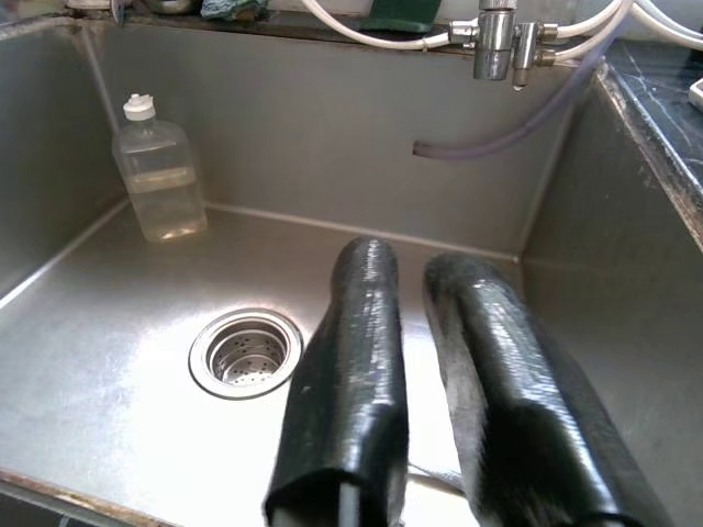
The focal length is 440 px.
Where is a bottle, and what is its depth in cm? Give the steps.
Location: (160, 165)
Edge pixels: (136, 94), (177, 238)
Size in the image = √((177 - 136)² + (238 - 94)²) = 150 px
Real size ≈ 16.6 cm
Distance from the camera = focal length · real size / size in the image = 440 · 16.6 / 150 = 48.7 cm
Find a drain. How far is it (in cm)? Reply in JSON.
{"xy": [245, 352], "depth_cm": 43.2}
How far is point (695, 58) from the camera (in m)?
0.338
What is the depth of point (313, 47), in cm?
42.2
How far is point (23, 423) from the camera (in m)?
0.354
